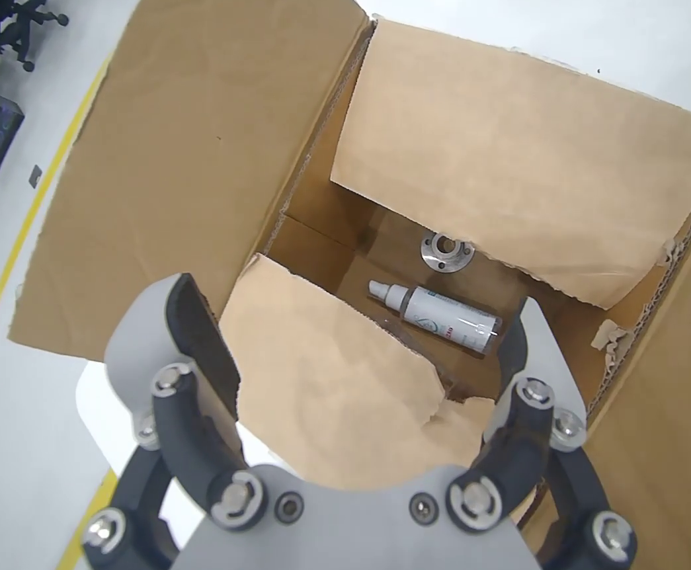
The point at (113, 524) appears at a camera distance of 65 mm.
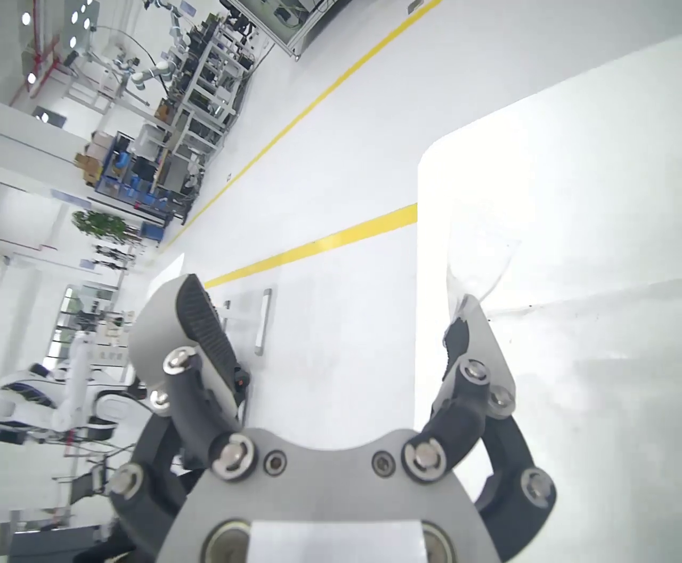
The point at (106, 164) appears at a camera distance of 4595 mm.
